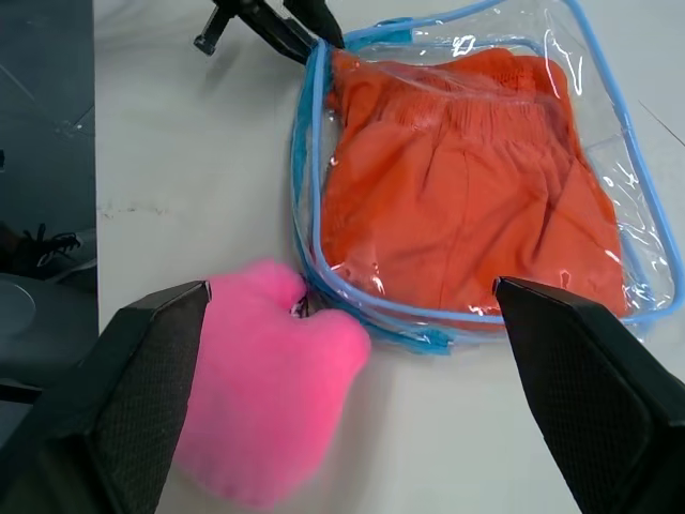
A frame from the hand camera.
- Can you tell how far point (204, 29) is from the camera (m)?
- 0.28 meters.
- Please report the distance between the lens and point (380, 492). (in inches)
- 7 inches.
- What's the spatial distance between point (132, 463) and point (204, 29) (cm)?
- 29 centimeters.
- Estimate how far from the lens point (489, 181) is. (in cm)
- 23 centimeters.
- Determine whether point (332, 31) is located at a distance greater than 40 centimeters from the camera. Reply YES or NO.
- NO.
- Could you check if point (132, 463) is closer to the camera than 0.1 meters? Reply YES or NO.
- YES.
